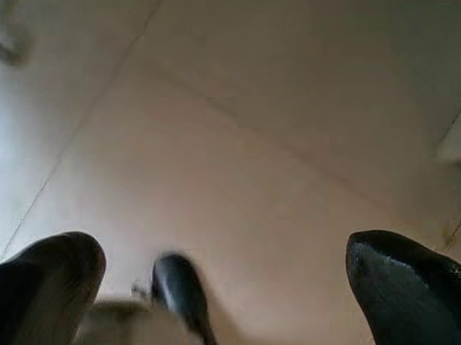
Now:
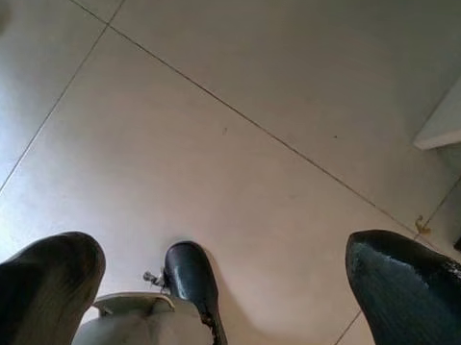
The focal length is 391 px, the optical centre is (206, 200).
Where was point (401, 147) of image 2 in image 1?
[422, 160]
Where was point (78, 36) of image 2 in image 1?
[99, 64]
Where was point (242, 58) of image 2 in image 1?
[261, 79]
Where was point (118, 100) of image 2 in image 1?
[141, 124]
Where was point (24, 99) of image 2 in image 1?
[47, 126]
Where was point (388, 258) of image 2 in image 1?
on the gripper
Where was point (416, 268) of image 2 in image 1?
on the gripper
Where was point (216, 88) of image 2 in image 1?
[236, 110]
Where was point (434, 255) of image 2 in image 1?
on the gripper
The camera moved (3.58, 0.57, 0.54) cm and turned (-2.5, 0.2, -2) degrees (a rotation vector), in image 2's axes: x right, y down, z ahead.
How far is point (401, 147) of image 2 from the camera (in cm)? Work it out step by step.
Same point in image 1: (422, 160)
Lens distortion: small
Corrected for the turn = (422, 160) rotated by (2.5, -0.2, 2) degrees = (423, 150)
Shift in x = 423 - 401 = 22 px
Pixels from centre = 423 - 206 = 217 px
Depth = (focal length × move right - pixels from centre × move ahead) / shift = (391 × 3.58 - 217 × 0.54) / 22 = (1399.78 - 117.18) / 22 = 1282.6 / 22 = 58.3 cm
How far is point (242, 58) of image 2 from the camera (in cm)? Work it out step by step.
Same point in image 1: (261, 79)
Lens distortion: small
Corrected for the turn = (261, 79) rotated by (2.5, -0.2, 2) degrees = (265, 62)
Shift in x = 265 - 242 = 23 px
Pixels from centre = 265 - 206 = 59 px
Depth = (focal length × move right - pixels from centre × move ahead) / shift = (391 × 3.58 - 59 × 0.54) / 23 = (1399.78 - 31.86) / 23 = 1367.92 / 23 = 59.5 cm
